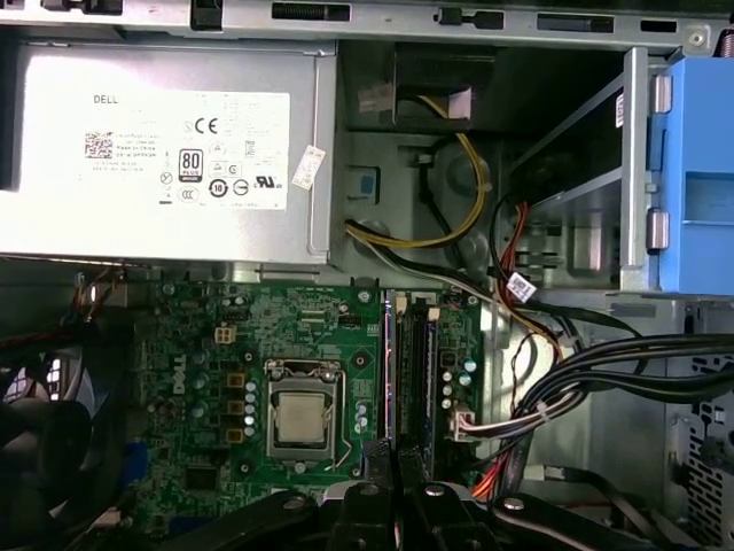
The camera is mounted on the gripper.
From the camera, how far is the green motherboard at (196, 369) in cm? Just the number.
30.4
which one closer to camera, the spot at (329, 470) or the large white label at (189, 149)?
large white label at (189, 149)
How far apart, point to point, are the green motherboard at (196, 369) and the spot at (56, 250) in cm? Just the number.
15.6
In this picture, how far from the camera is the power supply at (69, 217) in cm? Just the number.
16.5
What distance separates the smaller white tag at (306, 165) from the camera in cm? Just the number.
16.4
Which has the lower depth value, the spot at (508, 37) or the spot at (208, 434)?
spot at (508, 37)
